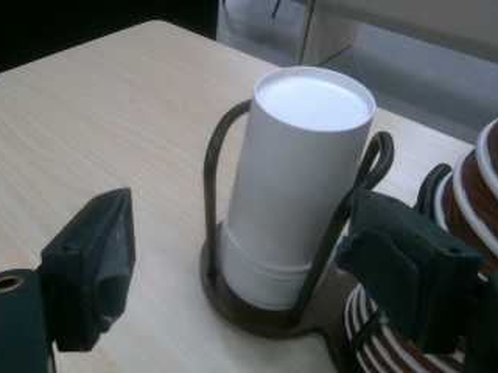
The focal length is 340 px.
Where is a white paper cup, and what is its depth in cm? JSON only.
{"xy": [312, 111], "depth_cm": 15.9}
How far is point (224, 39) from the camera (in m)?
2.049
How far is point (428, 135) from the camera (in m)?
0.390
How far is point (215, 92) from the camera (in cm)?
44.8
